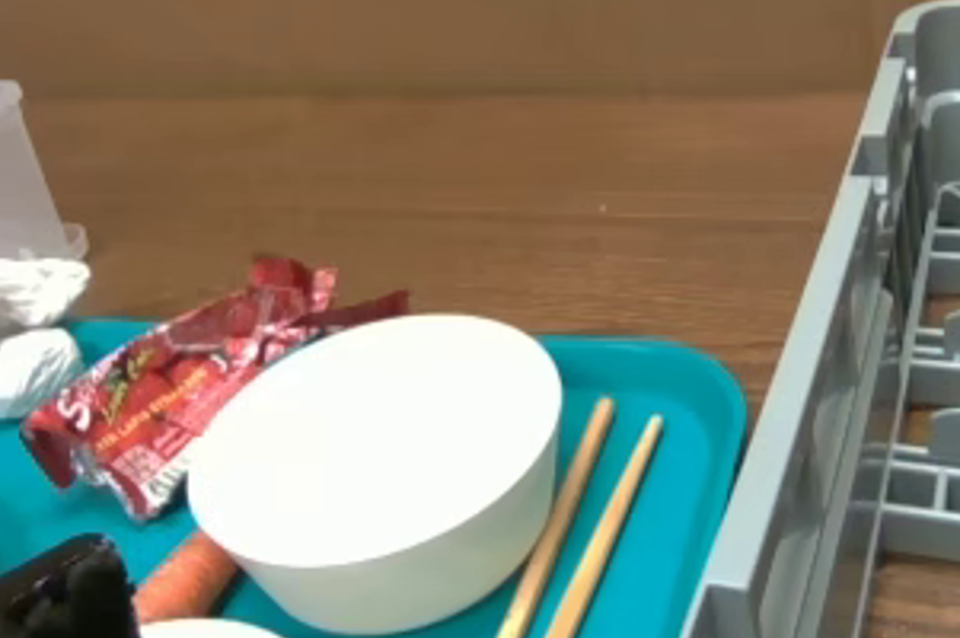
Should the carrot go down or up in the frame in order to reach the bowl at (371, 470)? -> up
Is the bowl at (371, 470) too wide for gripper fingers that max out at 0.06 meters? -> yes
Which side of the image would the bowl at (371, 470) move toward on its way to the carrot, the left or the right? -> left
